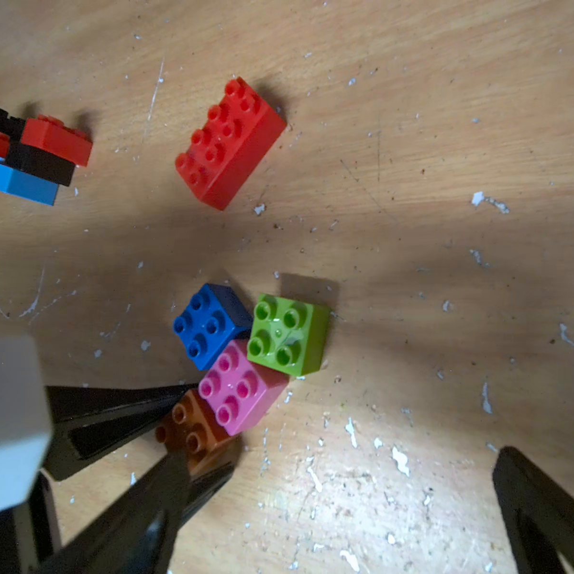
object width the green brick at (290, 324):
1.4 inches
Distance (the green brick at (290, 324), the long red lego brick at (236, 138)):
4.0 inches
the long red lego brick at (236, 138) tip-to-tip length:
2.4 inches
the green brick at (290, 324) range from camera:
5.8 inches
